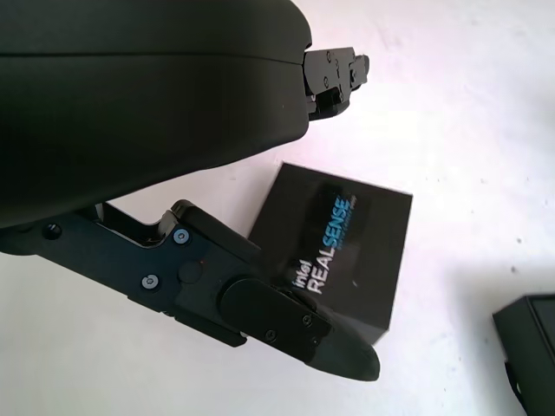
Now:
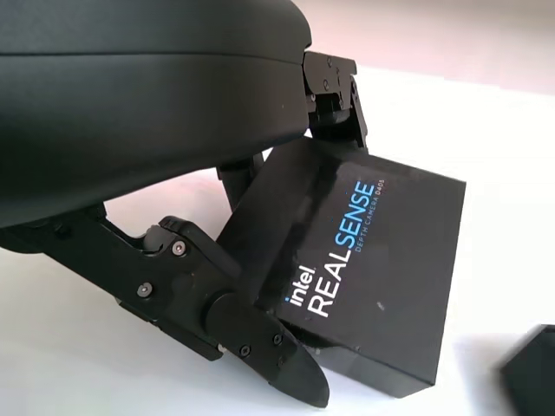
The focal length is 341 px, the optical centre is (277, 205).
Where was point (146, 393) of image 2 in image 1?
[253, 354]
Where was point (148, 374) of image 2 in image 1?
[252, 343]
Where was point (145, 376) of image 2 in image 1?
[250, 344]
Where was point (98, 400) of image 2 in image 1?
[226, 360]
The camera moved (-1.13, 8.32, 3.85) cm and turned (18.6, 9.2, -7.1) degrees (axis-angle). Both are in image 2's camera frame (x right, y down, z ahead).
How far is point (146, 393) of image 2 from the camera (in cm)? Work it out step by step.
Match in image 1: (253, 354)
Lens distortion: small
Without the rotation = (253, 354) rotated by (-18.6, -9.2, 7.1) degrees = (152, 513)
Parallax in y = 513 - 393 = 120 px
Pixels from centre = 513 - 205 = 308 px
Depth = (focal length * move down - pixels from centre * move ahead) / parallax = (341 * 8.32 - 308 * 3.85) / 120 = (2837.12 - 1185.8) / 120 = 1651.32 / 120 = 13.8 cm
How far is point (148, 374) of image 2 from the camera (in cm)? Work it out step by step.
Match in image 1: (252, 343)
Lens distortion: small
Without the rotation = (252, 343) rotated by (-18.6, -9.2, 7.1) degrees = (154, 496)
Parallax in y = 496 - 374 = 122 px
Pixels from centre = 496 - 205 = 291 px
Depth = (focal length * move down - pixels from centre * move ahead) / parallax = (341 * 8.32 - 291 * 3.85) / 122 = (2837.12 - 1120.35) / 122 = 1716.77 / 122 = 14.1 cm
